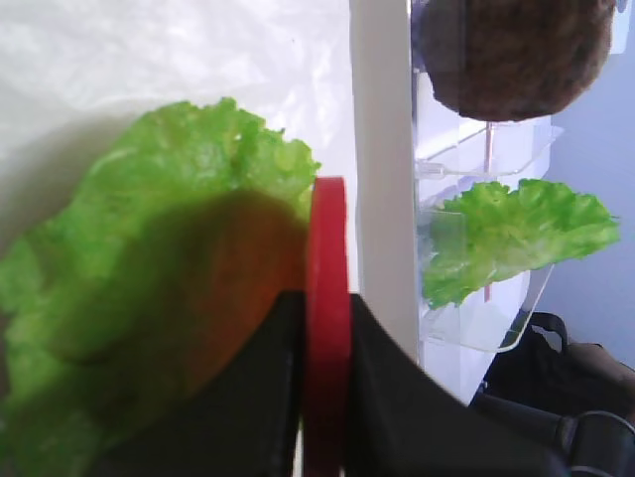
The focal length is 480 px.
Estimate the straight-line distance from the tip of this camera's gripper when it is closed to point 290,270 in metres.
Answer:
0.035

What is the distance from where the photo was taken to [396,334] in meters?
0.245

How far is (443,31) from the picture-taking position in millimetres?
249

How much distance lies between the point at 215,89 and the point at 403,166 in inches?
4.02

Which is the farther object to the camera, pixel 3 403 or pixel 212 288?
pixel 212 288

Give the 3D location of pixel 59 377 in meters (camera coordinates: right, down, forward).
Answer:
(-0.049, 0.031, 0.093)

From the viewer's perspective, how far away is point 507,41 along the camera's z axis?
230 mm

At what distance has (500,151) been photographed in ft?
1.463

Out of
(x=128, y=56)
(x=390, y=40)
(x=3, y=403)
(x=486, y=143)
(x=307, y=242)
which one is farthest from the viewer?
(x=486, y=143)

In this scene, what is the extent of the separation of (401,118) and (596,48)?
0.086 metres

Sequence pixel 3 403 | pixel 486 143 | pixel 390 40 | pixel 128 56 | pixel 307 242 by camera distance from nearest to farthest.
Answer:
pixel 3 403
pixel 128 56
pixel 307 242
pixel 390 40
pixel 486 143

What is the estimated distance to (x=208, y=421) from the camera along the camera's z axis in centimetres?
6.5

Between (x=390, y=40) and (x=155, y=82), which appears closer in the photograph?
(x=155, y=82)

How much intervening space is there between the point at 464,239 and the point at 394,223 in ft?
0.227

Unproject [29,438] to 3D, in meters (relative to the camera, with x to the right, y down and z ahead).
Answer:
(-0.053, 0.041, 0.090)

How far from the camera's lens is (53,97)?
0.108 meters

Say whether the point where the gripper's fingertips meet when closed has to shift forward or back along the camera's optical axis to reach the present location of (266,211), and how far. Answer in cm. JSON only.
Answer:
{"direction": "forward", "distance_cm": 2.0}

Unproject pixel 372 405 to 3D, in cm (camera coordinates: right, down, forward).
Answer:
(0.8, 2.7, 7.0)

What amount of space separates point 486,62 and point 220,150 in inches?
6.65

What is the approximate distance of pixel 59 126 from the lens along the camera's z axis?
109 mm

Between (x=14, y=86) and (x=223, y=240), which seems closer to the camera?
(x=14, y=86)

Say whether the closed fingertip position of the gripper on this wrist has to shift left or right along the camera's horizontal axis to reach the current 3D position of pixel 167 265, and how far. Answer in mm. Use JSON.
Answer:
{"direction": "left", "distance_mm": 36}

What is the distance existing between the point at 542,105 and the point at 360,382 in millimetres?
194

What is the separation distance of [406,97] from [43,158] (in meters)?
0.147

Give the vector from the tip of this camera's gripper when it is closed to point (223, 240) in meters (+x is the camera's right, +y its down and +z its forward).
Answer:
(-0.026, -0.021, 0.007)

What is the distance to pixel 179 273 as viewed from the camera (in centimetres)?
11.7

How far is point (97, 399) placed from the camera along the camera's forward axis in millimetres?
101
